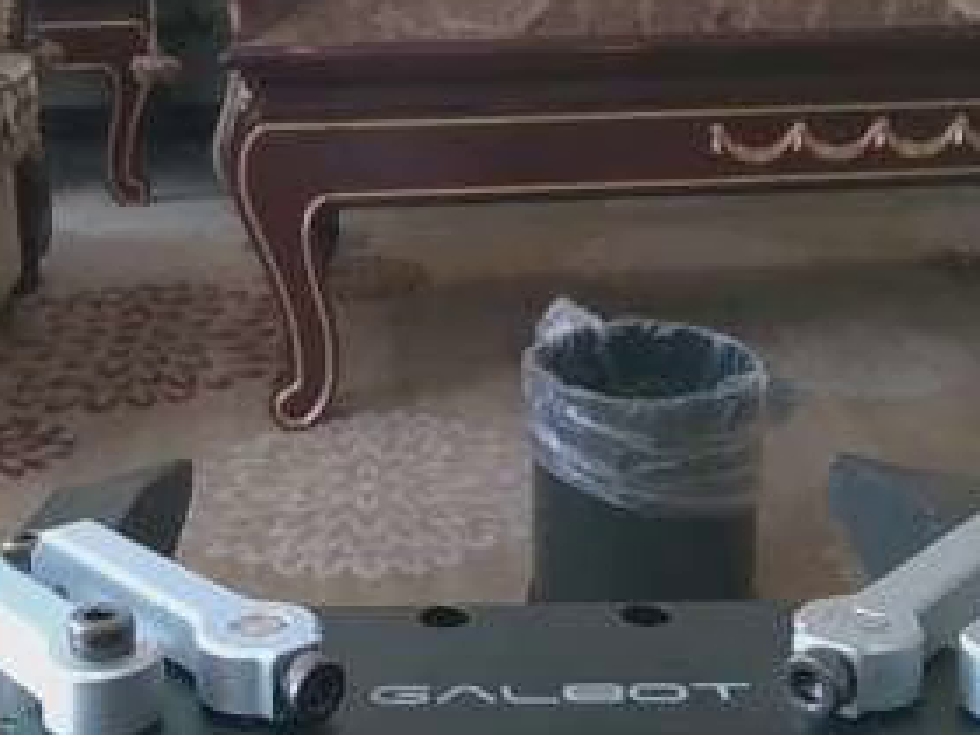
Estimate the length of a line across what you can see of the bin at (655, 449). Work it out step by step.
Real span ~ 20.9 cm
Opposite edges: (530, 449), (761, 449)
Span in pixels = 761 - 530 = 231 px
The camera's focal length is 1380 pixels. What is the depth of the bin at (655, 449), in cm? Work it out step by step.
Distance = focal length * real span / span in pixels = 1380 * 20.9 / 231 = 124.9 cm
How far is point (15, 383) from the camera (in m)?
1.999
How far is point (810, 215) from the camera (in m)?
2.643
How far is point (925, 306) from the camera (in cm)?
226.0
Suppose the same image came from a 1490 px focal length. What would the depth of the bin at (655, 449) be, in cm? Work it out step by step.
Distance = focal length * real span / span in pixels = 1490 * 20.9 / 231 = 134.8 cm
